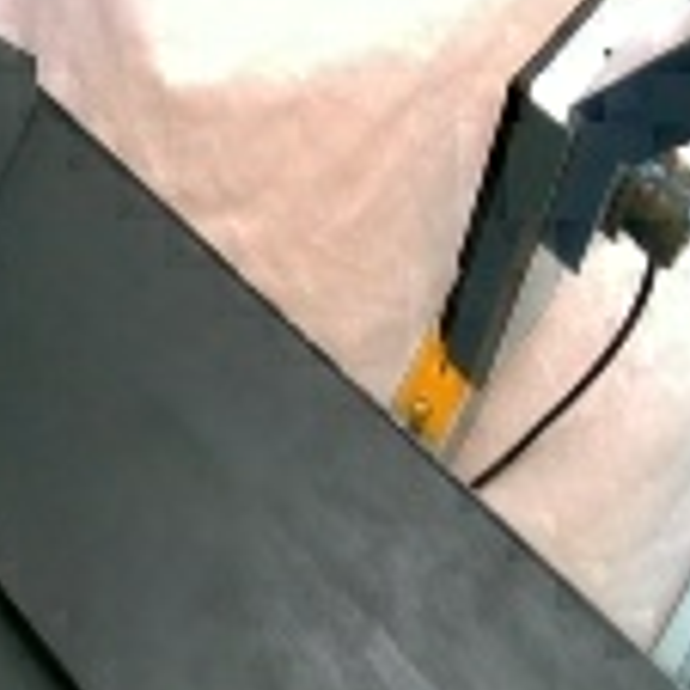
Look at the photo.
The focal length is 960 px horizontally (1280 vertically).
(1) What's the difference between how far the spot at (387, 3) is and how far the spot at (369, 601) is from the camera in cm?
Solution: 15.5
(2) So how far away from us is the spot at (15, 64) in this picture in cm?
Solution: 61.8
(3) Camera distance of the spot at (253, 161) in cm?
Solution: 66.3
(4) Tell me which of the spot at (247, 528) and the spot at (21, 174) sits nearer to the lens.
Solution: spot at (247, 528)
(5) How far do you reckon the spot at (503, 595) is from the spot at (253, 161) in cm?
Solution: 28.8
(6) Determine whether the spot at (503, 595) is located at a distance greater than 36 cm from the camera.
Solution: yes
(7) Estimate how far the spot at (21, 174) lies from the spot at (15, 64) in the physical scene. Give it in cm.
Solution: 6.4
